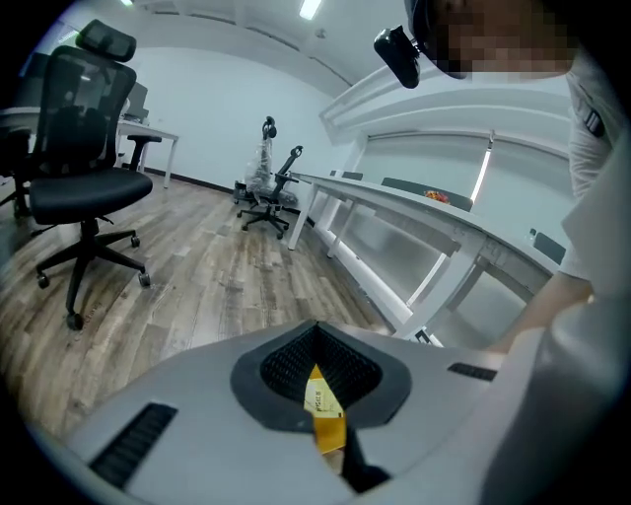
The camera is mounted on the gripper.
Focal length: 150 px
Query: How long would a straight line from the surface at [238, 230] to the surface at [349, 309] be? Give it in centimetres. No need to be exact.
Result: The distance of the surface at [238, 230] from the surface at [349, 309] is about 124 centimetres.
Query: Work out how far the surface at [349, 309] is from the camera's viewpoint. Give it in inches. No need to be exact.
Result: From where the picture was taken, the surface at [349, 309] is about 39 inches away.
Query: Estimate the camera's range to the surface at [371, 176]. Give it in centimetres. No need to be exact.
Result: The z-distance from the camera to the surface at [371, 176] is 186 centimetres.
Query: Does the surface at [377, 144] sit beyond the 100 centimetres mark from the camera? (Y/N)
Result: Y
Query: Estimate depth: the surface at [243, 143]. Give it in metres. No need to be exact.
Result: From the lens, the surface at [243, 143] is about 2.13 metres away.
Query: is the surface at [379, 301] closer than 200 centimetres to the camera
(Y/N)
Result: Y
